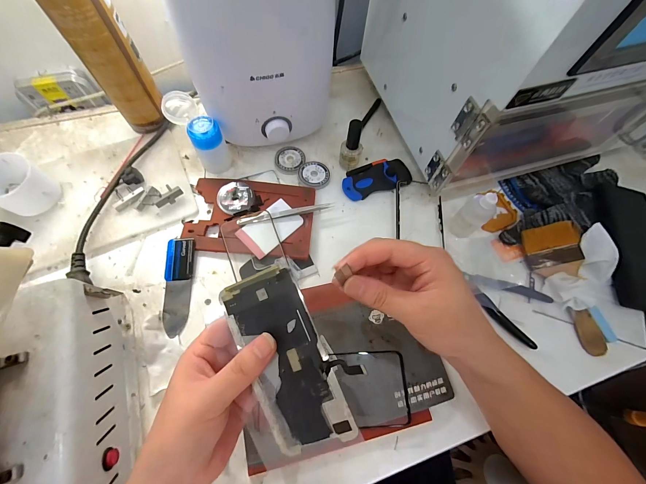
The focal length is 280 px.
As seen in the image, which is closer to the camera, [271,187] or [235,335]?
[235,335]

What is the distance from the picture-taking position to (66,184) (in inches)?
14.97

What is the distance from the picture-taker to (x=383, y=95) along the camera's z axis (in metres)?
0.442

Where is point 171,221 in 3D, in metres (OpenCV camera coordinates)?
(-0.205, -0.028, 0.373)

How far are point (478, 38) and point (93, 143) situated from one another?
0.523 meters

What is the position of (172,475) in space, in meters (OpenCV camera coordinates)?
(-0.097, 0.151, 0.179)

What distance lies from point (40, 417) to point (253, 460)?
0.595 ft

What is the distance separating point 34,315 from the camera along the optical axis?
0.806 ft

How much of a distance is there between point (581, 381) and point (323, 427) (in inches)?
12.53

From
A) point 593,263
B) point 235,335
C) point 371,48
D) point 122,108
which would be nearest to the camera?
point 235,335

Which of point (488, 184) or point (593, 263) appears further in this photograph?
point (488, 184)

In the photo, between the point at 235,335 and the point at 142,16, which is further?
the point at 142,16

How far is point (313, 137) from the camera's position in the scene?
17.63 inches

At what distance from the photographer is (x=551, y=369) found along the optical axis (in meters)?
0.323

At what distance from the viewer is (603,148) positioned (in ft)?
1.360

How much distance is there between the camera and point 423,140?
37.6 cm

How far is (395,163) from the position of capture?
41.9 cm

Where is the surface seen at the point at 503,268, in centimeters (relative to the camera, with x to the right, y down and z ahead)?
(24.3, 3.5, 37.0)

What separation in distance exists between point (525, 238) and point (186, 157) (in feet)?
1.623

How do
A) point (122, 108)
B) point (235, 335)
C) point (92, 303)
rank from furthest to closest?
1. point (122, 108)
2. point (92, 303)
3. point (235, 335)

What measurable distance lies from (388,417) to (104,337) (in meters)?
0.306

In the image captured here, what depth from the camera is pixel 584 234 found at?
1.161ft

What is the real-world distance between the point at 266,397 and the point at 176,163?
35.3 centimetres
